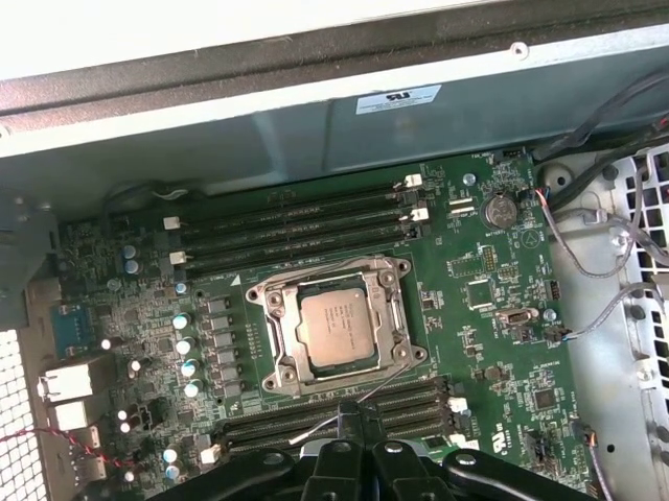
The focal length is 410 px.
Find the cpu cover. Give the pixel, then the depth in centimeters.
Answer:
[274, 334], 24.7 centimeters

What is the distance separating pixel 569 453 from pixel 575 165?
0.19m

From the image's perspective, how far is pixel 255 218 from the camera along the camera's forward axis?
0.25m

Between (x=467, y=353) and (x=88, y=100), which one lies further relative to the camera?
(x=467, y=353)

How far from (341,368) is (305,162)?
12.4 cm

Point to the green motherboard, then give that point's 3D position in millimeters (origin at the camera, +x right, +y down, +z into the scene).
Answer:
[491, 346], at (99, 57, 259)

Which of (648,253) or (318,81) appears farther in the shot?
(648,253)

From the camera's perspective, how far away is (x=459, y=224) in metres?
0.26

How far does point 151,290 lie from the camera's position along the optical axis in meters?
0.25

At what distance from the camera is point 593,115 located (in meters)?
0.20

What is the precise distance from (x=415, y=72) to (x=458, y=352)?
193mm

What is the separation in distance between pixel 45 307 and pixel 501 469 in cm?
24.0

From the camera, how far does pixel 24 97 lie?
10.3cm

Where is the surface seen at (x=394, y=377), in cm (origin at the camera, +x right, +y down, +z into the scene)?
(3.5, 7.1, 24.1)

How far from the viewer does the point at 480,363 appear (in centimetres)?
25.9

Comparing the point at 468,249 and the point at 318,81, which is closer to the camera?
the point at 318,81

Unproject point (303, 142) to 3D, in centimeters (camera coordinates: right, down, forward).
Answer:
(-1.4, -5.1, 18.5)

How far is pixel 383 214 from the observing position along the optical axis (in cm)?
25.5

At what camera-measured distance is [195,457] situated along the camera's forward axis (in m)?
0.25
